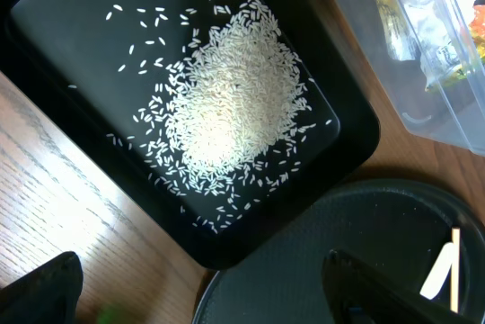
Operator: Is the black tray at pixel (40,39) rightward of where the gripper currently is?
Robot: no
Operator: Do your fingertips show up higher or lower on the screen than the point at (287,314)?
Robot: higher
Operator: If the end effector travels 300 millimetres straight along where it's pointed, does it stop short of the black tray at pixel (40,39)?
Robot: no
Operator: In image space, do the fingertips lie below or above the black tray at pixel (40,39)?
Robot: below
